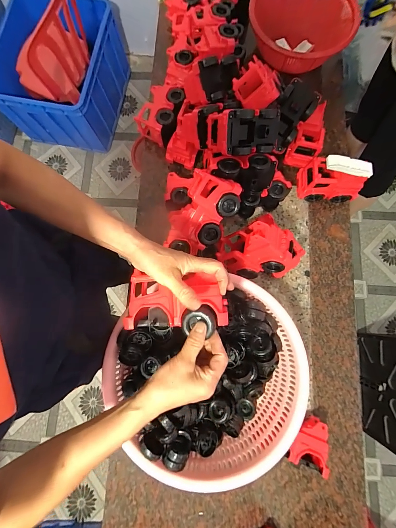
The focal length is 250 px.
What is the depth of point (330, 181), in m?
0.61
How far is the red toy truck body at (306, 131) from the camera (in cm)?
67.0
